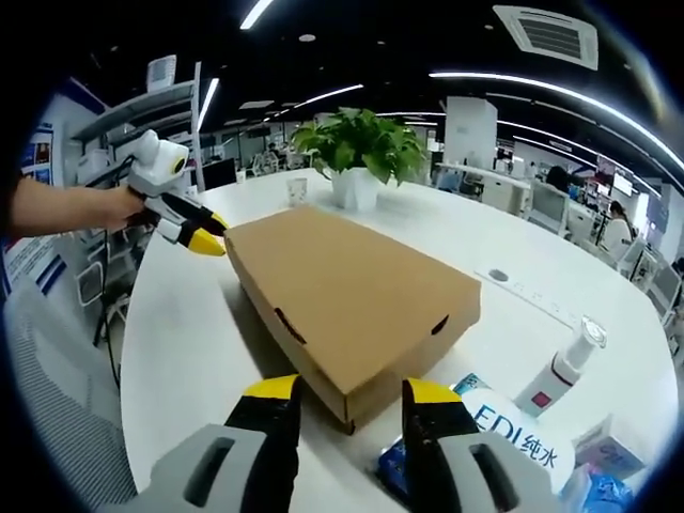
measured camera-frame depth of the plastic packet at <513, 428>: 89mm
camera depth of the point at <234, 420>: 62mm
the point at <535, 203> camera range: 1602mm
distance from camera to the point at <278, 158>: 5274mm
